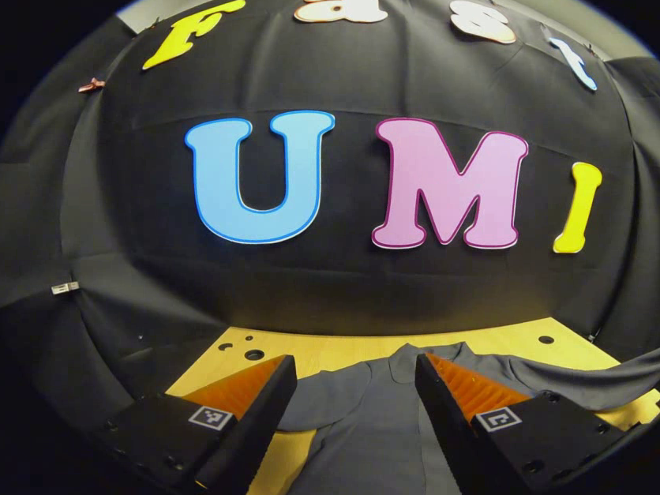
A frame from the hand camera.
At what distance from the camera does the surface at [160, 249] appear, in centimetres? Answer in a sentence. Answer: The camera sees the surface at [160, 249] at a depth of 57.9 centimetres.
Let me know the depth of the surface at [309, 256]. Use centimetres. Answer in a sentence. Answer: Seen from the camera, the surface at [309, 256] lies at a depth of 57.2 centimetres.
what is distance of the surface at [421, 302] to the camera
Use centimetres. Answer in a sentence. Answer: The estimated depth of the surface at [421, 302] from the camera is 59.9 centimetres.
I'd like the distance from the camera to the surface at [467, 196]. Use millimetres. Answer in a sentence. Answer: From where the picture was taken, the surface at [467, 196] is about 488 millimetres away.
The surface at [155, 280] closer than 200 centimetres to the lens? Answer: Yes.
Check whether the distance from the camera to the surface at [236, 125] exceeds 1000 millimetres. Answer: No.
